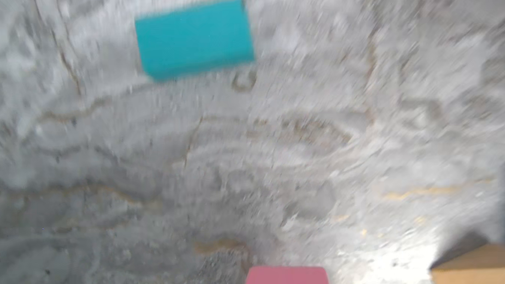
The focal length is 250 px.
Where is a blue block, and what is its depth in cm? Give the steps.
Position in the image: (198, 39)
Edges: (139, 51), (249, 28)
Size in pixels = sqrt((249 - 139)**2 + (51 - 28)**2) = 112 px
True size ~ 5.9 cm
Distance = focal length * true size / size in pixels = 250 * 5.9 / 112 = 13.2 cm
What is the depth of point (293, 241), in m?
0.146
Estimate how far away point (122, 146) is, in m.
0.148
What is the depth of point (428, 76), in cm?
14.6
